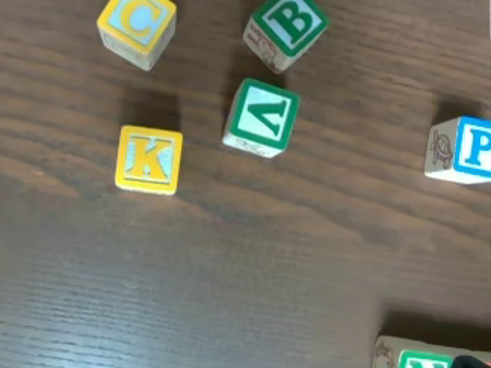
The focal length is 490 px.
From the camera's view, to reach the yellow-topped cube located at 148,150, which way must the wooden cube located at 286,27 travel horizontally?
left
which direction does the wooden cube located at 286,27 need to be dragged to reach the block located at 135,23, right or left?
left
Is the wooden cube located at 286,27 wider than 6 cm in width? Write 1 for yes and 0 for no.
0
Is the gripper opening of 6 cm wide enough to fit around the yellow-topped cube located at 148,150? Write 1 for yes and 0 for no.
1
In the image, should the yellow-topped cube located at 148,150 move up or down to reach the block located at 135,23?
up
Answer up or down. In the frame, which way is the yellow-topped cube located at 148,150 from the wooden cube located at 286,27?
down
